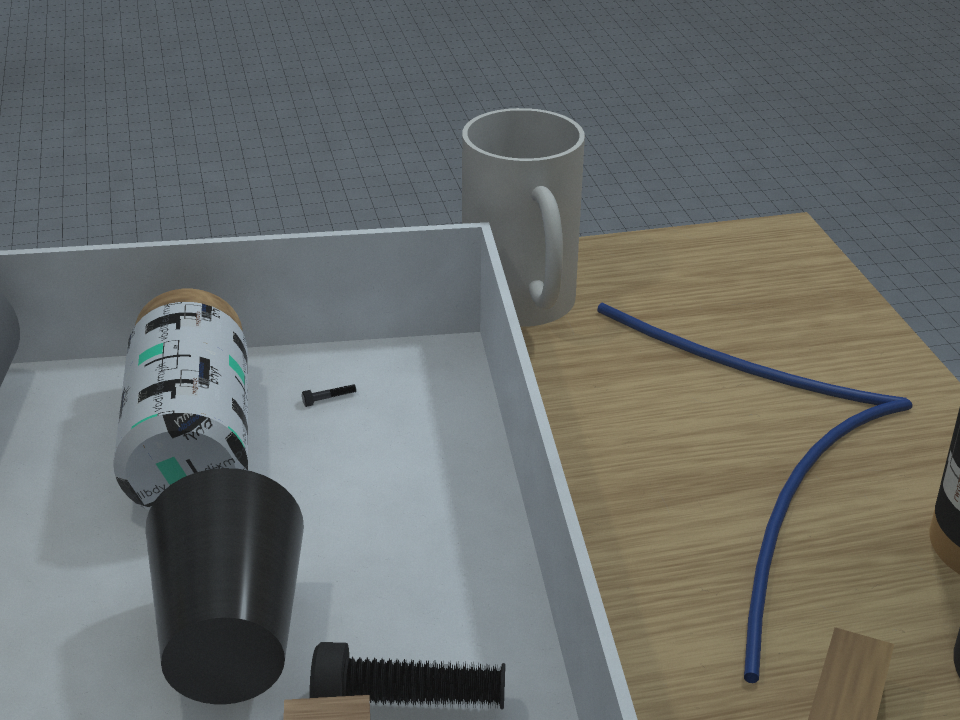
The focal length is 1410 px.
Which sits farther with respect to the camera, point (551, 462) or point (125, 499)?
point (125, 499)

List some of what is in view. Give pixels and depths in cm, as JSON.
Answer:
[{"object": "bolt", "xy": [325, 394], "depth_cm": 78.9}, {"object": "mug", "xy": [528, 203], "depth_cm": 81.6}]

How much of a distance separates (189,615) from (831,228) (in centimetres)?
187.7

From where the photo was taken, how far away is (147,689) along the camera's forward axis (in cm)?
61.5

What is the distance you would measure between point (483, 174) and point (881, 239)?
1582mm

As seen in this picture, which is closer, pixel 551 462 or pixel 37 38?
pixel 551 462

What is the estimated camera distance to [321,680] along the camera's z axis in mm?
585

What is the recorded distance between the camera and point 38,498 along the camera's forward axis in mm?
720

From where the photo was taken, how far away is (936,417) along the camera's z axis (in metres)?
0.79

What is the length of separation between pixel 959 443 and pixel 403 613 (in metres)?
0.27

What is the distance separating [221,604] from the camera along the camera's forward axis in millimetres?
571

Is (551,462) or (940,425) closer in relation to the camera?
(551,462)

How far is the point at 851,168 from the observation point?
2.47 metres

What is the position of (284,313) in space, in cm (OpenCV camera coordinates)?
(-11.4, -2.7, 82.7)

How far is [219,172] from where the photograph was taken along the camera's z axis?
7.977 feet

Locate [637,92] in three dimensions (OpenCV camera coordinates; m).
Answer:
(0.305, -0.517, 2.731)

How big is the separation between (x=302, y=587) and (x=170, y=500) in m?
0.08

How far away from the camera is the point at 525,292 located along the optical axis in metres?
0.85
